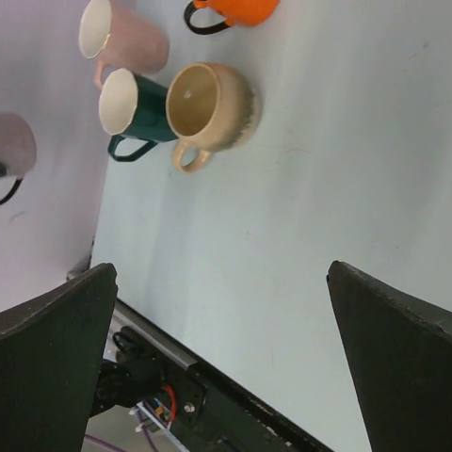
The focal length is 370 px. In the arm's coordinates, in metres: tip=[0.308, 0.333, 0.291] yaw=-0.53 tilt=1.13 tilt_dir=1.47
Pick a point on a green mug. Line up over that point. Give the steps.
Green mug: at (131, 99)
Going straight down, the gripper lands at: (408, 261)
Offset right in the image ≈ -0.286 m
Offset up in the image ≈ 0.203 m
Image right, in the arm's axes = (cos(yaw), sin(yaw)) = (cos(-0.53), sin(-0.53)) = (0.863, -0.506)
Image up, in the arm's axes = (-sin(yaw), cos(yaw)) = (0.506, 0.863)
Move = offset right * image right + offset up * image up = -0.286 * (0.863, -0.506) + 0.203 * (0.506, 0.863) = (-0.144, 0.320) m
New position = tip + move = (0.308, 0.333) + (-0.144, 0.320) = (0.164, 0.653) m
Length of the move = sqrt((-0.144)^2 + 0.320^2) = 0.351 m
Lined up before moving (within 0.02 m)? 0.351 >= 0.02, so no
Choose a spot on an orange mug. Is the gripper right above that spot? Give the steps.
Orange mug: at (249, 13)
Going straight down, the gripper lands at: (408, 261)
Offset right in the image ≈ -0.150 m
Offset up in the image ≈ 0.292 m
Image right, in the arm's axes = (cos(yaw), sin(yaw)) = (cos(-0.53), sin(-0.53)) = (0.863, -0.506)
Image up, in the arm's axes = (-sin(yaw), cos(yaw)) = (0.506, 0.863)
Move = offset right * image right + offset up * image up = -0.150 * (0.863, -0.506) + 0.292 * (0.506, 0.863) = (0.018, 0.328) m
New position = tip + move = (0.308, 0.333) + (0.018, 0.328) = (0.326, 0.661) m
Length of the move = sqrt(0.018^2 + 0.328^2) = 0.328 m
Lined up (within 0.02 m)? 0.328 >= 0.02, so no
